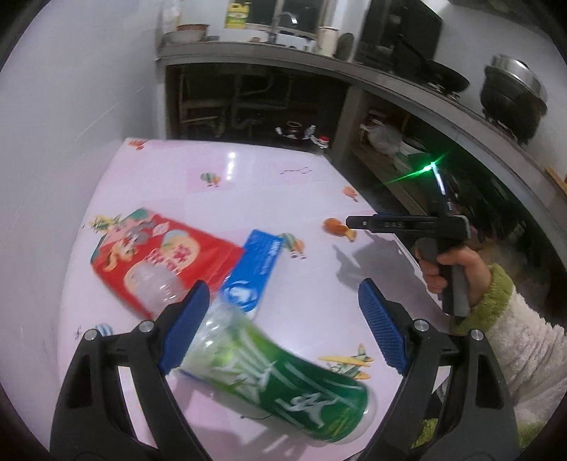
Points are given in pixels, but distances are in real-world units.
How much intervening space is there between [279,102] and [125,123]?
1.11 metres

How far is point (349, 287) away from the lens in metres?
0.30

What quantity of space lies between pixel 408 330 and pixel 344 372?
188mm

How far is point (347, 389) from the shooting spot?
0.452ft

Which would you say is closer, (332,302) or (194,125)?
(332,302)

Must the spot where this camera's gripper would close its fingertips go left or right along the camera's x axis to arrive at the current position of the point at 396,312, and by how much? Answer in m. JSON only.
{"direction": "right", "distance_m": 0.050}

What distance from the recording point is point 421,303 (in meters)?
0.29

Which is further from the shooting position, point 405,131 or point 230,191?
point 405,131

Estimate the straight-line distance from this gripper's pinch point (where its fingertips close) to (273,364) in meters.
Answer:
0.07

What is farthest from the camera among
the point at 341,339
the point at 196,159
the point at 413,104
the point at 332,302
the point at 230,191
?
the point at 413,104

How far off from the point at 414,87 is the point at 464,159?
24.66 inches

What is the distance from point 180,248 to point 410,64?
3.852 ft

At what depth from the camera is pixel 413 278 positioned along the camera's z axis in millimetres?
327

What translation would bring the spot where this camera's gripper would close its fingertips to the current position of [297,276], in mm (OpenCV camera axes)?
(19, 35, 167)

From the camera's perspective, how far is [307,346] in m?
0.23

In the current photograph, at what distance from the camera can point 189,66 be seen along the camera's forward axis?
3.632 feet

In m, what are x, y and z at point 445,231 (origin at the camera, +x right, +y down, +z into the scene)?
(0.169, 0.005, 0.183)

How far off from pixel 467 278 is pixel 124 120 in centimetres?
92.1

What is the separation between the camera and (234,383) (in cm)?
12.2

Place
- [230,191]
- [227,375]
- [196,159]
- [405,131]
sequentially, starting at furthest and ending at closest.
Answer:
[405,131]
[196,159]
[230,191]
[227,375]

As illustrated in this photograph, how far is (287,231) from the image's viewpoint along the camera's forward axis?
35.8 centimetres

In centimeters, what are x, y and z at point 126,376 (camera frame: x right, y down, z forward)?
(-17.5, 16.5, 14.8)

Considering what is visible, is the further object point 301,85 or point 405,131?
point 301,85

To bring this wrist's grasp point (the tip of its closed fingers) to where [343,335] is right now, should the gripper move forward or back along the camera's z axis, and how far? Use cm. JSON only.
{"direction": "forward", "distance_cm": 11.2}

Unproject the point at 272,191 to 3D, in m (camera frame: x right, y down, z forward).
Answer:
(-0.023, -0.070, 0.429)

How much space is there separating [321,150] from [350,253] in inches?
36.24

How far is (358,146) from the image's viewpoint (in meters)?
1.06
